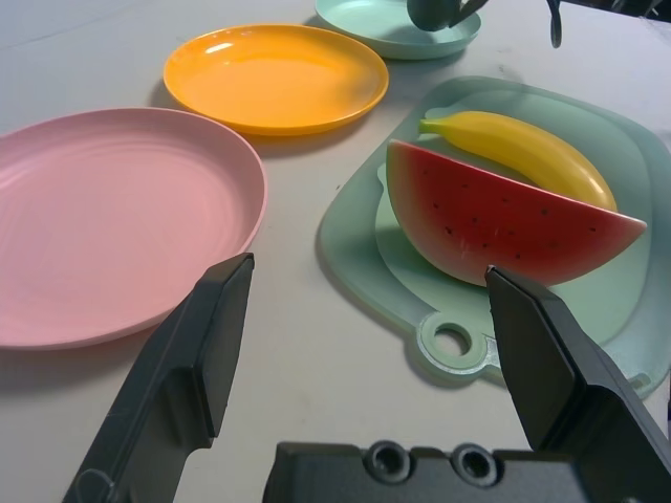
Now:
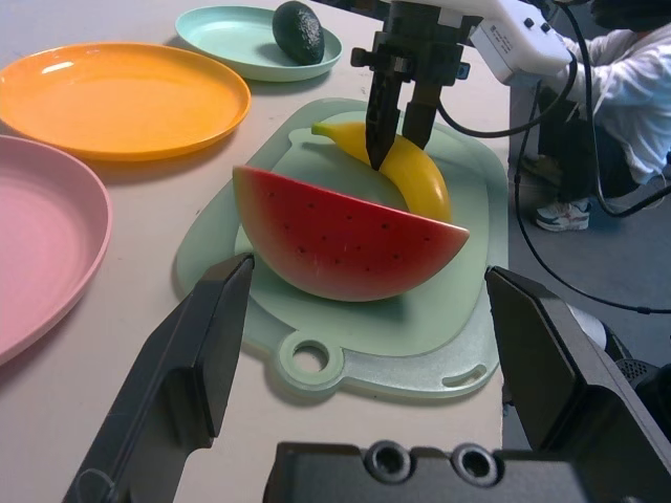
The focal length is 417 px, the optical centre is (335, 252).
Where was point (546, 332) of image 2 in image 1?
on the gripper
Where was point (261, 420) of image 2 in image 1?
[401, 395]
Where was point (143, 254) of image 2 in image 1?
[290, 224]
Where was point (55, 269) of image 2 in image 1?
[217, 233]
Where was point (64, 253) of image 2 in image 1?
[224, 218]
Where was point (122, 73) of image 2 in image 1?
[268, 54]
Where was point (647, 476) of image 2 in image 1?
on the gripper
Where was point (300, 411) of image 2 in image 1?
[439, 393]
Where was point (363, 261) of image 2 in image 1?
[514, 247]
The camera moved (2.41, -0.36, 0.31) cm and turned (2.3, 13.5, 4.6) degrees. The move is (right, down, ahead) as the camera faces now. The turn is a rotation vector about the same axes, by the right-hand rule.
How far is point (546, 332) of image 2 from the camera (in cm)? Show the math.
Match in image 1: it moves with the camera, so can't triangulate
Depth by eye ≈ 9.1 cm
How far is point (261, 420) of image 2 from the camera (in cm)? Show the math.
Match in image 1: (401, 395)
Lens distortion: small
Without the rotation = (401, 395) rotated by (-2.3, -13.5, -4.6) degrees = (314, 410)
Disparity in x = 314 − 261 = 53 px
Pixels from centre = 314 − 335 = -21 px
Depth = (focal length × move right − pixels from centre × move ahead) ÷ disparity = (417 × 2.41 − (-21) × 0.31) ÷ 53 = (1004.97 − (-6.51)) ÷ 53 = 1011.48 ÷ 53 = 19.1 cm
